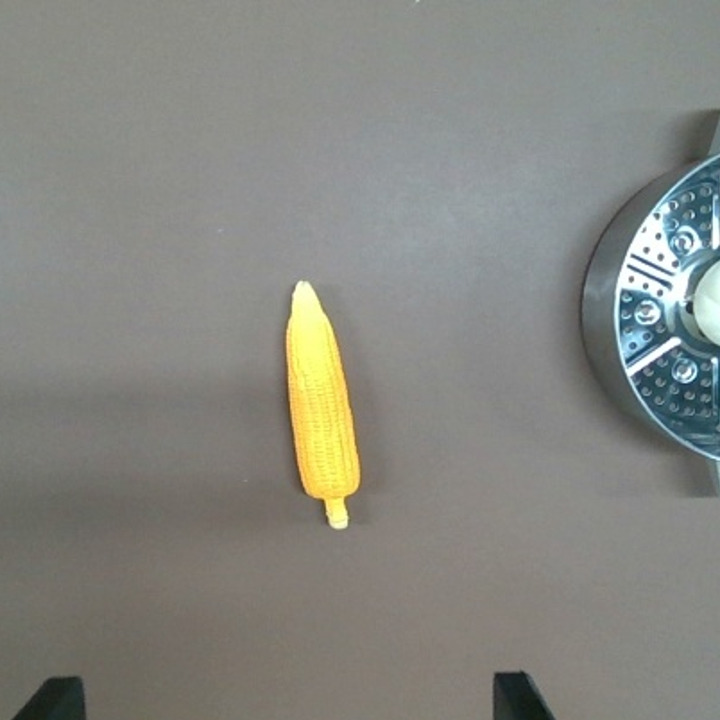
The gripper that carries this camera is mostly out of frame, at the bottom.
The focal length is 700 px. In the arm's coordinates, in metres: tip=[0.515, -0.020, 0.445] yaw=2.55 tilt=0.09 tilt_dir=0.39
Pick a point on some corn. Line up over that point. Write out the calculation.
Corn: at (323, 437)
Where the gripper would land: (344, 408)
Error right in the image ≈ -0.018 m
Error up in the image ≈ -0.022 m
Image right, in the arm's axes = (cos(yaw), sin(yaw)) = (cos(2.55), sin(2.55)) = (-0.830, 0.558)
Image up, in the arm's axes = (-sin(yaw), cos(yaw)) = (-0.558, -0.830)
Move = error right * image right + error up * image up = -0.018 * (-0.830, 0.558) + (-0.022) * (-0.558, -0.830) = (0.027, 0.008) m
Target = tip + move = (0.515, -0.020) + (0.027, 0.008) = (0.542, -0.012) m
Length of the move = sqrt(0.027^2 + 0.008^2) = 0.028 m
Lined up before the move (within 0.02 m)? 0.028 >= 0.02, so no
